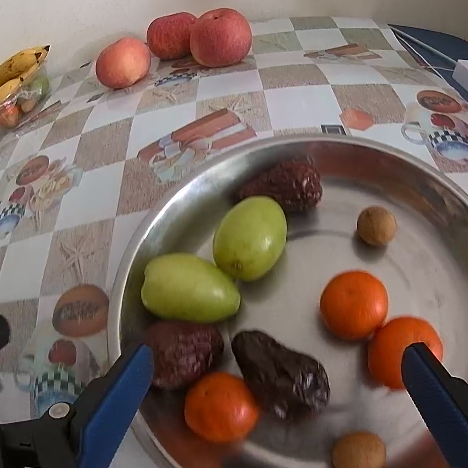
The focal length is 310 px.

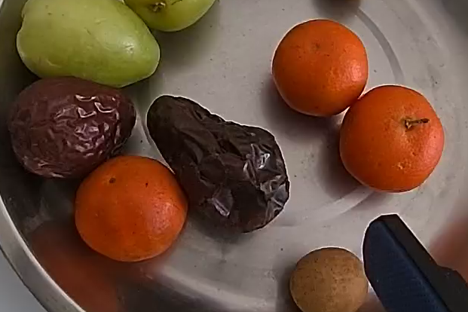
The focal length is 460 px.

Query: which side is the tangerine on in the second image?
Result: left
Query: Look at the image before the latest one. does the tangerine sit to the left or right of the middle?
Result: right
